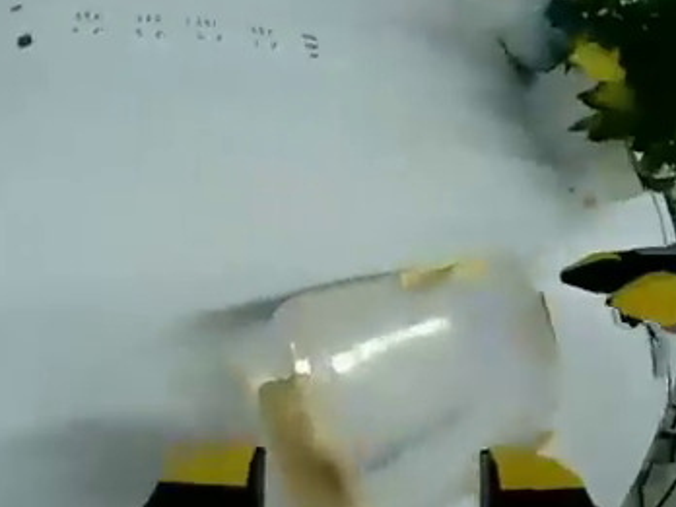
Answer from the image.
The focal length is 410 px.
Work out how far the white tabletop at (51, 166) is from the camera's viewpoint. (Unit: millimetres) 161mm.
does point (199, 202) exceed 88mm in distance from the camera
(Y/N) Y.
Need depth of the potted plant at (653, 70) from the camera. (Unit: millimetres) 312mm.
distance the potted plant at (653, 70) and point (302, 53)
(Unit: millimetres) 369mm.
Is point (51, 119) less than 93mm away from where the picture was taken? (Y/N) N.
I'm trying to tell which is farther from the camera, point (638, 230) or point (329, 208). Point (638, 230).
